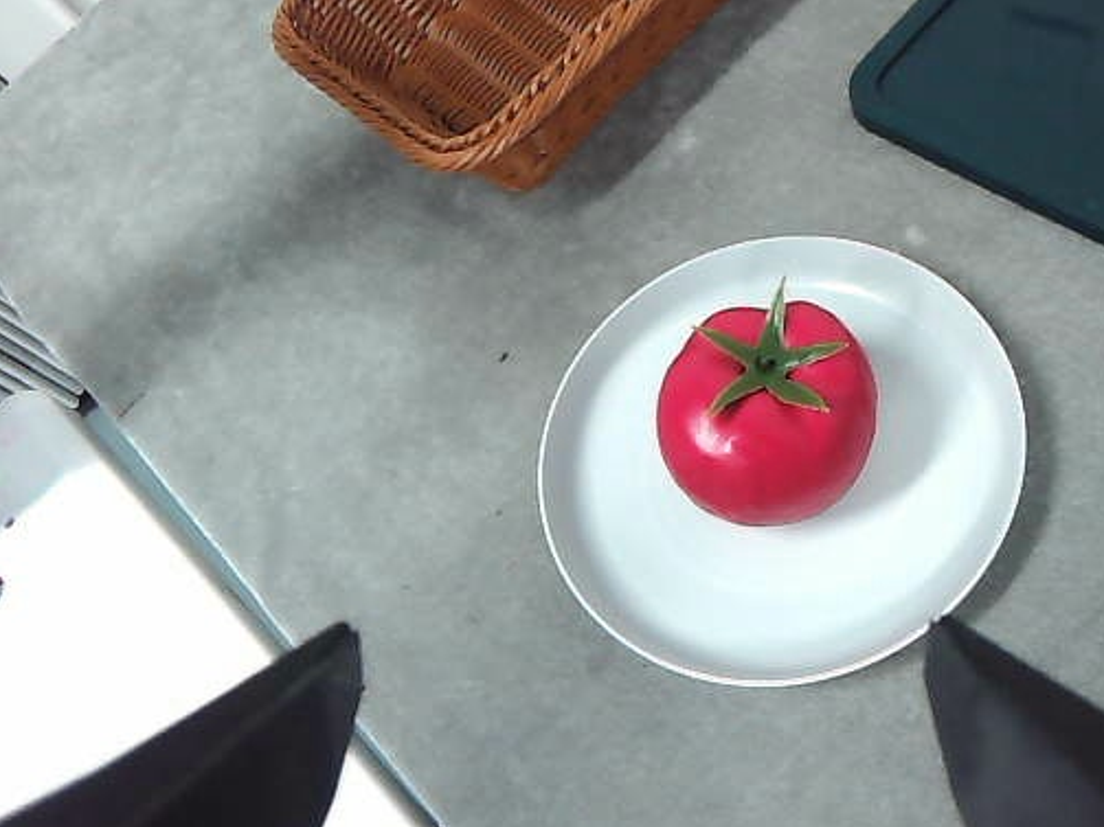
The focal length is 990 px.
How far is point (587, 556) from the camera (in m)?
0.388
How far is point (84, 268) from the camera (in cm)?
58.3
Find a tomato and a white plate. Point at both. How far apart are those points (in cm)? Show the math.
Tomato: at (769, 395), depth ≈ 33.0 cm
White plate: at (721, 602), depth ≈ 36.9 cm
Gap in the image plane ≈ 7.8 cm
Depth gap = 36.9 - 33.0 = 3.9 cm
Total distance = sqrt(gap in the image plane^2 + depth gap^2) = sqrt(7.8^2 + 3.9^2) = 8.7 cm
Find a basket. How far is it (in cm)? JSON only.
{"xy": [481, 71], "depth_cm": 53.9}
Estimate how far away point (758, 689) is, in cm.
35.4
